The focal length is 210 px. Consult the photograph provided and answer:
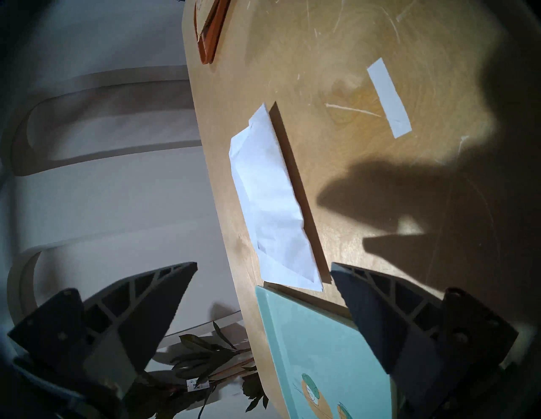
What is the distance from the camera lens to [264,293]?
315mm

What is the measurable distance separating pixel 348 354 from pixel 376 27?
0.240m

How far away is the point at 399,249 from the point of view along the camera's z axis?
0.368 feet

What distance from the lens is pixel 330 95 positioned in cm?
13.6

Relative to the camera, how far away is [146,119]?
5.304 feet

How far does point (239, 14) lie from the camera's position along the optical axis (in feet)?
0.751

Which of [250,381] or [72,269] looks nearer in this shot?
[250,381]

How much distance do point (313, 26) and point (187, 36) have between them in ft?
2.003

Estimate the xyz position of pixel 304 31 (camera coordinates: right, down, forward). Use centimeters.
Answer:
(2.9, -13.8, 14.2)

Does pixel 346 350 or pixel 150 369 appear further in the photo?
pixel 150 369

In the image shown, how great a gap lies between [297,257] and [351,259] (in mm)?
45

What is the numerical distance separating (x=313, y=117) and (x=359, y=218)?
0.085 metres

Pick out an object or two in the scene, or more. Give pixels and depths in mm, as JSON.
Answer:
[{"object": "white envelope", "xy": [269, 199], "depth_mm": 190}]

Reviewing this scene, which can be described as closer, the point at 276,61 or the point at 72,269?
the point at 276,61

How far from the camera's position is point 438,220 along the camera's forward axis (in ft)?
0.295

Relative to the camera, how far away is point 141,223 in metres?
1.297

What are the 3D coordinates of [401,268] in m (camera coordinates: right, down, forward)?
(0.079, 0.035, 0.112)

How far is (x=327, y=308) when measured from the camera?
7.34 inches
